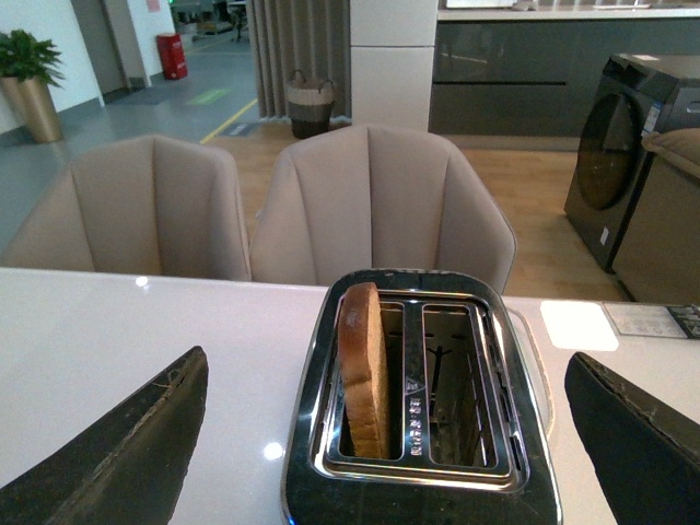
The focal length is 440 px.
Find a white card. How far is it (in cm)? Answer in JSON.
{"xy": [576, 324], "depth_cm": 63.2}
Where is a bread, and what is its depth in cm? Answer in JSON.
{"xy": [361, 371], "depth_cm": 25.3}
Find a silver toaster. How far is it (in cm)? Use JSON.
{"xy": [421, 498], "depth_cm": 22.1}
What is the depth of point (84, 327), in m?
0.642
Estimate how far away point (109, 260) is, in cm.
88.3
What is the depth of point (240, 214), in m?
0.786
